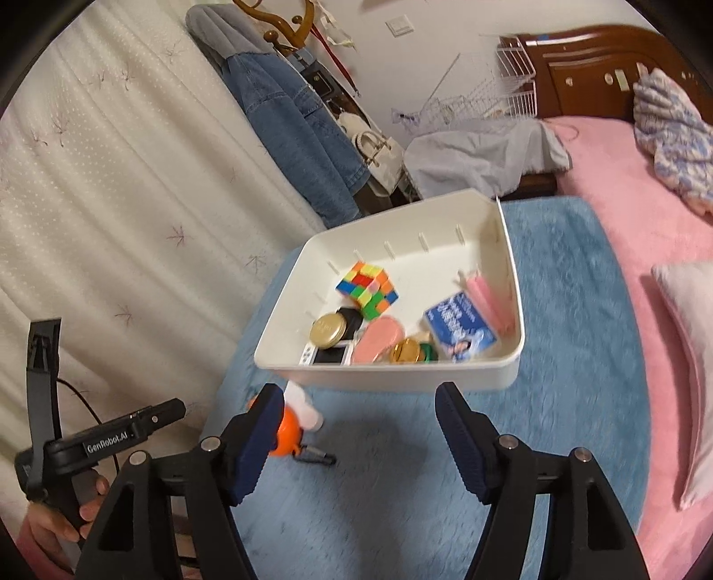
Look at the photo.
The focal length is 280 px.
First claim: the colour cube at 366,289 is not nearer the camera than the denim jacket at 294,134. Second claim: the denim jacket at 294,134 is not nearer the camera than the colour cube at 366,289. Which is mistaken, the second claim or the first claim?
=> the first claim
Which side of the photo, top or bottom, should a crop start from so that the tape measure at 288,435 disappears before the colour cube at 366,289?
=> bottom
